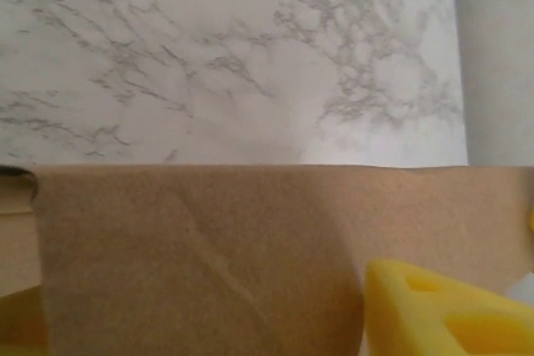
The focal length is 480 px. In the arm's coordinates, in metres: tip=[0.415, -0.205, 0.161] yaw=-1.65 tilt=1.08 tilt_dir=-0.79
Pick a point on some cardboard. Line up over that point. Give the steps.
Cardboard: pixel (204, 287)
Spot straight below the gripper: (265, 282)
Error right in the image ≈ -0.029 m
Error up in the image ≈ 0.002 m
Image right, in the arm's axes = (cos(yaw), sin(yaw)) = (cos(-1.65), sin(-1.65)) = (-0.079, -0.997)
Image up, in the arm's axes = (-sin(yaw), cos(yaw)) = (0.997, -0.079)
Move = error right × image right + error up × image up = -0.029 × (-0.079, -0.997) + 0.002 × (0.997, -0.079) = (0.004, 0.029) m
New position = tip + move = (0.415, -0.205) + (0.004, 0.029) = (0.419, -0.176) m
Distance to move = √(0.004² + 0.029²) = 0.029 m
Lined up to begin with (within 0.02 m)? 0.029 ≥ 0.02, so no
